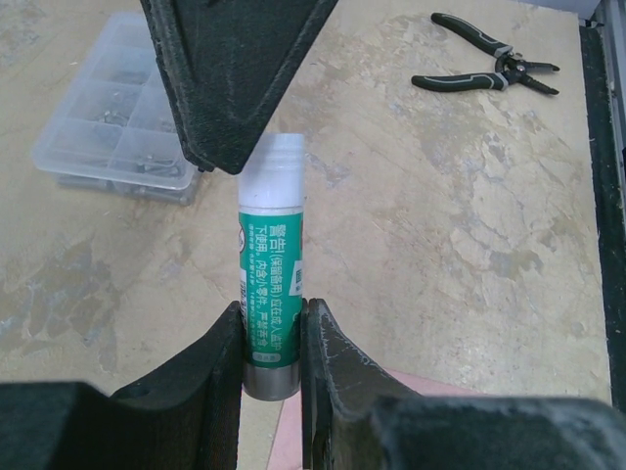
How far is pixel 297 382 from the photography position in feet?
0.436

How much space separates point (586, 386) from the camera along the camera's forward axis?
12.63 inches

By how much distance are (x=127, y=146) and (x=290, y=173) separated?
0.949 feet

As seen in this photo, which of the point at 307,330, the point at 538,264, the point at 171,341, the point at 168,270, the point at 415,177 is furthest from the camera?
the point at 415,177

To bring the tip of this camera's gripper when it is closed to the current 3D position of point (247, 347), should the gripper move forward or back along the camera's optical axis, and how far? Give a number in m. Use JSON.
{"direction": "back", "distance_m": 0.020}

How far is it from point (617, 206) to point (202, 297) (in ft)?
1.304

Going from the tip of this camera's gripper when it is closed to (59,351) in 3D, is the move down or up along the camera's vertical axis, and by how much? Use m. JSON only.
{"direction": "down", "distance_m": 0.061}

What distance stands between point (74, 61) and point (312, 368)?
19.71 inches

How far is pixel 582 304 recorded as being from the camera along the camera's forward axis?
355 mm

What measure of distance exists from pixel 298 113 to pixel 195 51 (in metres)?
0.365

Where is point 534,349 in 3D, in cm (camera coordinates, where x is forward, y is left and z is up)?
(33.2, -17.5, -9.0)

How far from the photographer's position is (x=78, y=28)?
484 mm

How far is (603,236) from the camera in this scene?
0.390 metres

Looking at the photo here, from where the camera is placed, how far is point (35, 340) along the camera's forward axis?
30.8cm

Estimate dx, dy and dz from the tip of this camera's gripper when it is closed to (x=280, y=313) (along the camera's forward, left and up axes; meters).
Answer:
(-0.025, -0.002, 0.002)

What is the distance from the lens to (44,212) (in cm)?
36.2

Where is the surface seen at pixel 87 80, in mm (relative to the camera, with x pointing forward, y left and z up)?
(387, 211, 144)

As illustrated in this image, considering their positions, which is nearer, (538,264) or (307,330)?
(307,330)

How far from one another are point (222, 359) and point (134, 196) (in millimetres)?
321

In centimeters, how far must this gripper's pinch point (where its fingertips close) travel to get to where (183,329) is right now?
20.0

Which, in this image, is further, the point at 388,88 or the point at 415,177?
the point at 388,88

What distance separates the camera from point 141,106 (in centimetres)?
37.6

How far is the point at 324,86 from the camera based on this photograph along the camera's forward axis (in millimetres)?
461

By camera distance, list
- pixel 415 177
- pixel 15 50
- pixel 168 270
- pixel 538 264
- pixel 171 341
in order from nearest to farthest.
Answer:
pixel 171 341 → pixel 168 270 → pixel 538 264 → pixel 415 177 → pixel 15 50

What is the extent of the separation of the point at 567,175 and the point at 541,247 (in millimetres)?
96

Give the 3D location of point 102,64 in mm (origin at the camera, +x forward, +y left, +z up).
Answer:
(400, 204, 165)

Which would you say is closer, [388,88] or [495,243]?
[495,243]
